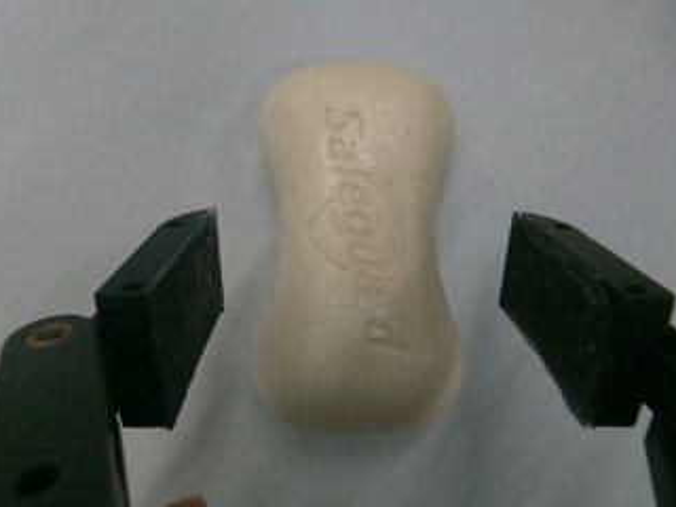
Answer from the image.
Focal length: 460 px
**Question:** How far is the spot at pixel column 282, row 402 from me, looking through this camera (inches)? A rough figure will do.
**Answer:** 4

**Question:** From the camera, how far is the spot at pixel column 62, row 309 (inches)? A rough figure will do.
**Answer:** 5

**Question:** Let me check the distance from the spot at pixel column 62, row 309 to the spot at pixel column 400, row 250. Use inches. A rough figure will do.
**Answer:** 4

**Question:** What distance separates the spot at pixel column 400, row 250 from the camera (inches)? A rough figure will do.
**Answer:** 4

